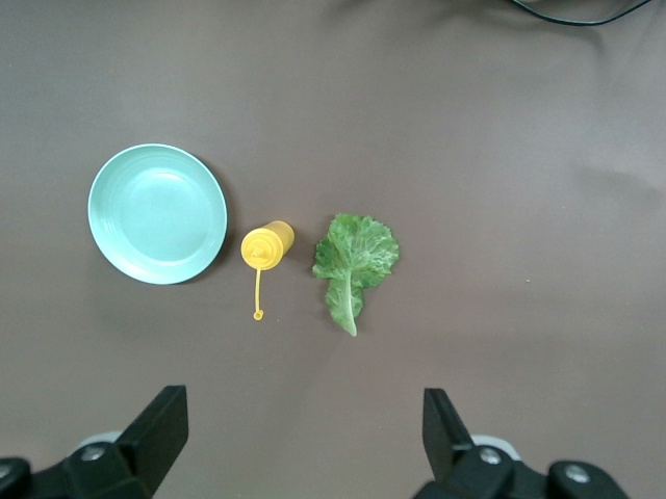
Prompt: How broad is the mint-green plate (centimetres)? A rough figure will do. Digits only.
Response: 20

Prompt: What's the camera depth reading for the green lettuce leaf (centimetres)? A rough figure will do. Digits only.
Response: 58

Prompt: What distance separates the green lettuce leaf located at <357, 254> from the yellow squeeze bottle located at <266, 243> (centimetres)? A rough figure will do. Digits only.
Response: 17

